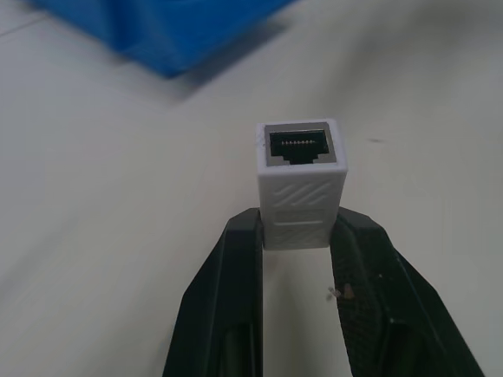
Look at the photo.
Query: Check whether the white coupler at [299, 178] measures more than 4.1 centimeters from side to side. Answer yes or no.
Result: No.
